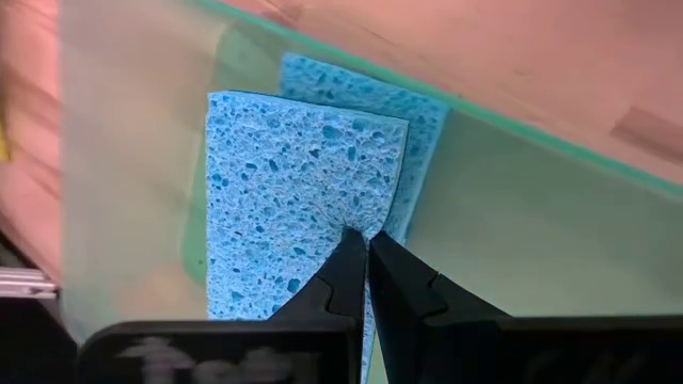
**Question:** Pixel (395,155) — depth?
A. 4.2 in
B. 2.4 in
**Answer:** A. 4.2 in

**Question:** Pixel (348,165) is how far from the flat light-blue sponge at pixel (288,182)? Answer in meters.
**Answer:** 0.021 m

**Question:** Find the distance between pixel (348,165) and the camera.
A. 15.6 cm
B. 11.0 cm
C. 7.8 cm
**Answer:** B. 11.0 cm

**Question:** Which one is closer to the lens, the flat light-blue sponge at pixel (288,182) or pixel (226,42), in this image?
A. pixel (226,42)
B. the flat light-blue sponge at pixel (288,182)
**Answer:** B. the flat light-blue sponge at pixel (288,182)

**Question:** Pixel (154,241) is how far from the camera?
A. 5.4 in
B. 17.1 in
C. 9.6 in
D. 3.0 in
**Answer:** C. 9.6 in

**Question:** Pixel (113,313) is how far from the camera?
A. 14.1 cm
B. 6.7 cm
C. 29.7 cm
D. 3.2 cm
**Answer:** C. 29.7 cm

